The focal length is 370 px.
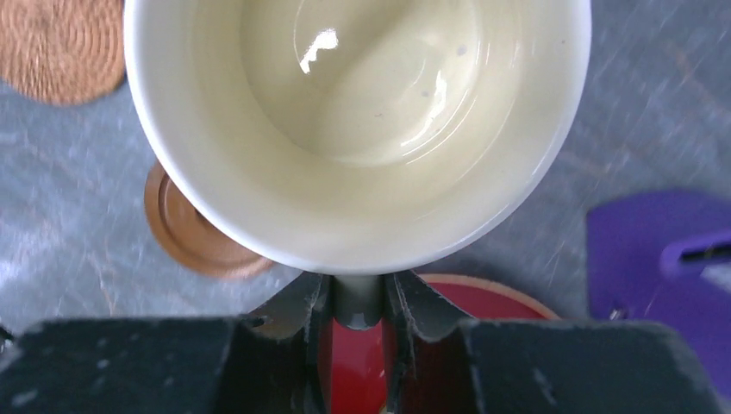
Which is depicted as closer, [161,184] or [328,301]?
[328,301]

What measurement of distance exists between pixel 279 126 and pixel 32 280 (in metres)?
0.29

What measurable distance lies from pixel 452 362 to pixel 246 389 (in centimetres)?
2.1

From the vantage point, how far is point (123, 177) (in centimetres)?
27.0

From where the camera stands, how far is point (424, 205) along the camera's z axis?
0.11m

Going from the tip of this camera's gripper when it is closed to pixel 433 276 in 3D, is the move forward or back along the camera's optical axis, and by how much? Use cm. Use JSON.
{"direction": "forward", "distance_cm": 12.4}

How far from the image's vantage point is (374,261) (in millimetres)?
103

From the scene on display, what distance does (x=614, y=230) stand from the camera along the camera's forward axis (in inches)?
10.40

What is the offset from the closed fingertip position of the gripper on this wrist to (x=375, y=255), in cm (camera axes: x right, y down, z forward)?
(0.5, -0.3, -4.5)

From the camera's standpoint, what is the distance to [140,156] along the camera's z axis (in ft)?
0.87

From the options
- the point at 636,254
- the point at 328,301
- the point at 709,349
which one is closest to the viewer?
the point at 328,301

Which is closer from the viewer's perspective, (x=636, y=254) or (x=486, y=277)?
(x=636, y=254)

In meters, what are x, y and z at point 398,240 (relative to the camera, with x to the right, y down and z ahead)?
(0.010, 0.009, 0.107)

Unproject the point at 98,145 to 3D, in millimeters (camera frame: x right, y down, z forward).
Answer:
(-189, -45, 263)

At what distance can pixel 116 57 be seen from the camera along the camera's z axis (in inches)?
9.62

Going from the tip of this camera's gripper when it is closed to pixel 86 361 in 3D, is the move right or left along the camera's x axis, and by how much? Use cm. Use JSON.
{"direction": "left", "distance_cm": 2.2}

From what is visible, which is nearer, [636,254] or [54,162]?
[636,254]

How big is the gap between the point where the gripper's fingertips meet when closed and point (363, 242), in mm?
43

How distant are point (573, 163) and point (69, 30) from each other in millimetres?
357

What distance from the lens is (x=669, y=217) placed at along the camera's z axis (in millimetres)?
248

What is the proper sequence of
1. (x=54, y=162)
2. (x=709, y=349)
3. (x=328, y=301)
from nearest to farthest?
(x=328, y=301) < (x=709, y=349) < (x=54, y=162)

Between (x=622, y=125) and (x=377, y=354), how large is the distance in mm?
256

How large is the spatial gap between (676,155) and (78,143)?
1.430 ft

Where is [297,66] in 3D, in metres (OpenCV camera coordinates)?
(-0.024, -0.051, 0.135)

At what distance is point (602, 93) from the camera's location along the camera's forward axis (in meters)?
0.26

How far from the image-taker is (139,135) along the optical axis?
263 millimetres

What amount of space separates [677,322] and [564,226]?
0.09 metres
